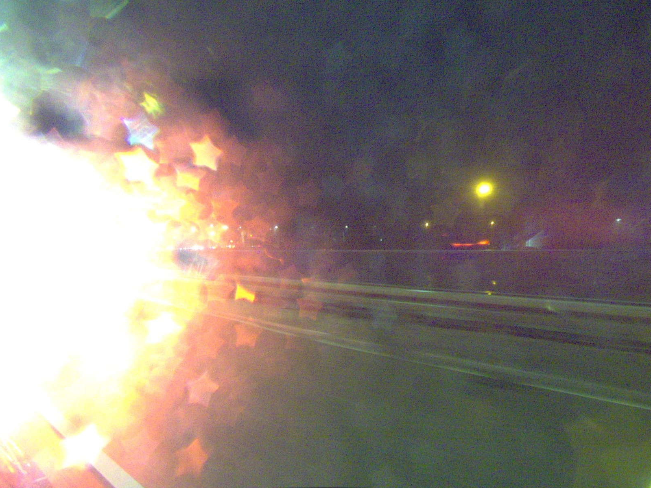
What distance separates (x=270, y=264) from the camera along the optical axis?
516 inches

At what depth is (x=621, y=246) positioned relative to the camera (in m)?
6.58

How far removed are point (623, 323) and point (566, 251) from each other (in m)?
3.19

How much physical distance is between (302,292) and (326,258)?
3.74m

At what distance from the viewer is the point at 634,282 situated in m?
6.57

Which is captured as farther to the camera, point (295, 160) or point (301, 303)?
point (301, 303)

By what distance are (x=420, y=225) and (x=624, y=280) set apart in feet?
47.4

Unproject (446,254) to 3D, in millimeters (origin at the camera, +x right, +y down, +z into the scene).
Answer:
(2618, 224, 8737)

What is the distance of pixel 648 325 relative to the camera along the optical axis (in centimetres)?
410

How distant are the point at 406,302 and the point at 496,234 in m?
38.7

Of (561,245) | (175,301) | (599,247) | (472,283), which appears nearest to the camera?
(599,247)

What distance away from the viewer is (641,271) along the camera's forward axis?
21.0 ft

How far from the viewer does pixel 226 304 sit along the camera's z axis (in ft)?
30.9

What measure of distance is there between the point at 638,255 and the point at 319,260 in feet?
23.4

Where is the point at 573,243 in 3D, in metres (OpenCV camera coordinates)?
(4.34, -0.01, 7.09)

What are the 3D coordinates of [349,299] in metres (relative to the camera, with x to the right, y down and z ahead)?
(0.39, 0.89, 6.72)

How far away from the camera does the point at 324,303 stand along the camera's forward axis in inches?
340

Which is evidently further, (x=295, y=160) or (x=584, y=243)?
(x=584, y=243)

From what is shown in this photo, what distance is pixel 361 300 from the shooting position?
6.52 metres

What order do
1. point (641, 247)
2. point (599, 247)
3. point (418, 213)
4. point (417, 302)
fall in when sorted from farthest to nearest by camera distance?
point (418, 213)
point (599, 247)
point (641, 247)
point (417, 302)

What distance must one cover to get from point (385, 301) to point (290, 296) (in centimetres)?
234

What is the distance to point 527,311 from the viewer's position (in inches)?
193

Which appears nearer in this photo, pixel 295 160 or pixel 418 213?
pixel 295 160
